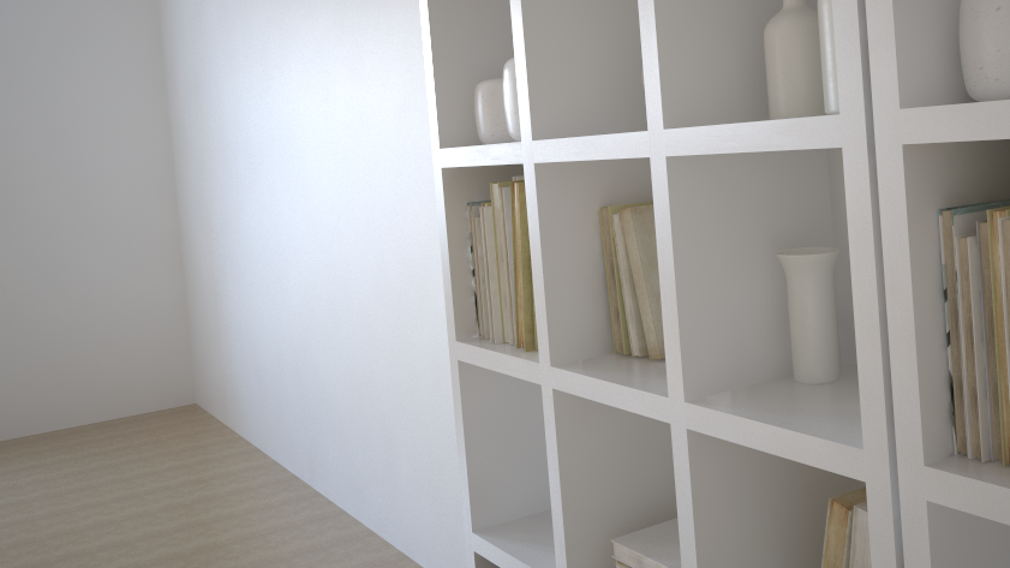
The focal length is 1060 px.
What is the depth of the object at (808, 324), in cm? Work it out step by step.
Edges: (808, 247), (809, 384)
Physical size ≈ 21.3 cm
Size in pixels = sqrt((809 - 808)^2 + (384 - 247)^2) = 137 px
Distance from the camera = focal length * physical size / size in pixels = 1060 * 21.3 / 137 = 164.8 cm
